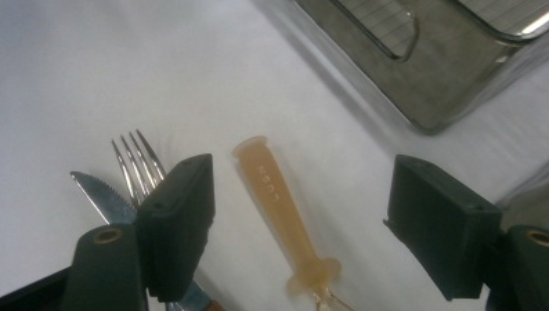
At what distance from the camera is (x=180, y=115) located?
0.623 feet

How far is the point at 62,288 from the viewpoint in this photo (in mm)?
62

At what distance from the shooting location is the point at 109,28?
0.223m

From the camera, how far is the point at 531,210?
122mm

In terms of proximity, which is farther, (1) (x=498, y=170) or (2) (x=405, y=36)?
(1) (x=498, y=170)

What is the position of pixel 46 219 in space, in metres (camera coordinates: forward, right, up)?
(0.172, -0.132, -0.037)

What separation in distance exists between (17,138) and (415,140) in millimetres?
249

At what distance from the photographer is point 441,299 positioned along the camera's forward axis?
14.1 centimetres

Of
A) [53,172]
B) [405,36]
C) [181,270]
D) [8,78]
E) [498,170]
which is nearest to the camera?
[181,270]

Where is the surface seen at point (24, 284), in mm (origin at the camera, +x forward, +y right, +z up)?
(160, -133, -69)

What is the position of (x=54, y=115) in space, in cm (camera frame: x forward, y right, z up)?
(19.9, -14.6, 2.7)

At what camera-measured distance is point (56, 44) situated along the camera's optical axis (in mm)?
222

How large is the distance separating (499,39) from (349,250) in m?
0.109

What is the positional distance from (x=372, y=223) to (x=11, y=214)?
206mm

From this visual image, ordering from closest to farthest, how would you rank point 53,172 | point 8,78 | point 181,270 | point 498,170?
1. point 181,270
2. point 498,170
3. point 53,172
4. point 8,78

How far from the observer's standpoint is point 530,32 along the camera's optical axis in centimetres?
9.8

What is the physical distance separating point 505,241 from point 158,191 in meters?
0.081

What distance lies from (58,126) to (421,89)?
0.718ft

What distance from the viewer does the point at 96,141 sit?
0.618ft

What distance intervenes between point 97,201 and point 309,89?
0.139m

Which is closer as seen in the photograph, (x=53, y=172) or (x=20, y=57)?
(x=53, y=172)

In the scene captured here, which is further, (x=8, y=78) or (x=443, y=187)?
(x=8, y=78)

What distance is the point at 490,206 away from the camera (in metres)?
0.067
